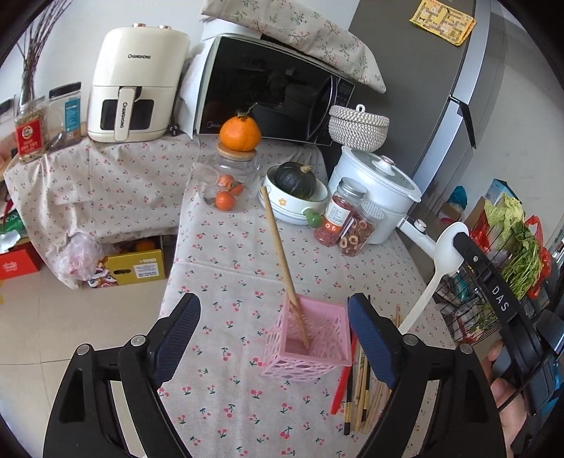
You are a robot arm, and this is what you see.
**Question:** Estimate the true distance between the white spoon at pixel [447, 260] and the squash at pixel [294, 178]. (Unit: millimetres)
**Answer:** Around 353 mm

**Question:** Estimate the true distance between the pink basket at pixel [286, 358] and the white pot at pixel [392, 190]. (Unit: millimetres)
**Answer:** Around 389 mm

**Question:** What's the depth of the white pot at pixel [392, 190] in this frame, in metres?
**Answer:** Around 0.40 m

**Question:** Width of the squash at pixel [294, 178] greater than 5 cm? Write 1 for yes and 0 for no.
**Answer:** 1

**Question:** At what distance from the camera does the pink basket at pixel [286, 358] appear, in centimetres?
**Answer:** Around 18 cm

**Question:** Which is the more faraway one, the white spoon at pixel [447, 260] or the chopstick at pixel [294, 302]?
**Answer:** The chopstick

